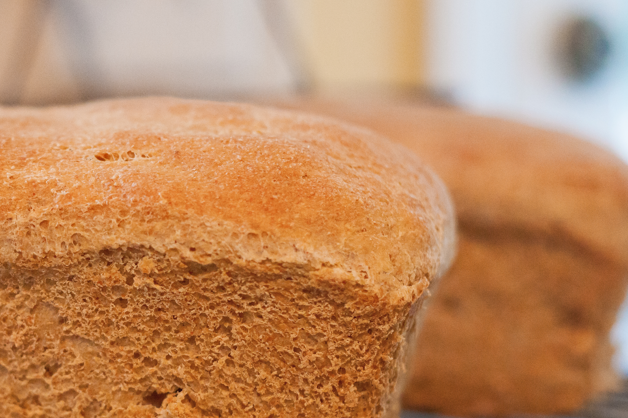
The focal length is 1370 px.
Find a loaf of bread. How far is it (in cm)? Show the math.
Position in the image: (519, 262)
Endpoints: (491, 119), (547, 413)
Span in pixels = √((547 − 491)² + (413 − 119)²) = 299 px
True span ≈ 10.5 cm
Distance = focal length × true span / span in pixels = 1370 × 10.5 / 299 = 48.1 cm
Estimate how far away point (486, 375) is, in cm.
48.8
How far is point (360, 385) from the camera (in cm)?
34.9
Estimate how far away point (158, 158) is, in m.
0.350
